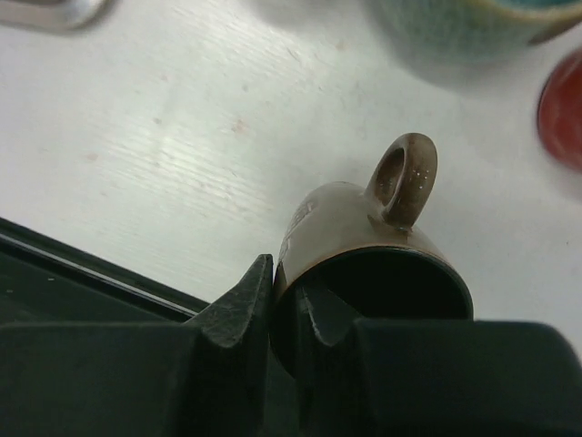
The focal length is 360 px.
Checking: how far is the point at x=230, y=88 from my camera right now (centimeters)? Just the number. 22.1
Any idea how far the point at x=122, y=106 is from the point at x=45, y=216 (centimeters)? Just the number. 9.7
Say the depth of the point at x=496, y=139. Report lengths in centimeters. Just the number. 22.3
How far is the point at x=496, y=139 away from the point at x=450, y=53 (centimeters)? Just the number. 8.2
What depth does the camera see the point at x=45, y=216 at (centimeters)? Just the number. 24.7
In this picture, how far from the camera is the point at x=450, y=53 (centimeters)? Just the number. 16.8
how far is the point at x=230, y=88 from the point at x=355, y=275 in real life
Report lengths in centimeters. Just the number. 13.7
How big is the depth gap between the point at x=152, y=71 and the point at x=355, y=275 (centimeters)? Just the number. 5.2
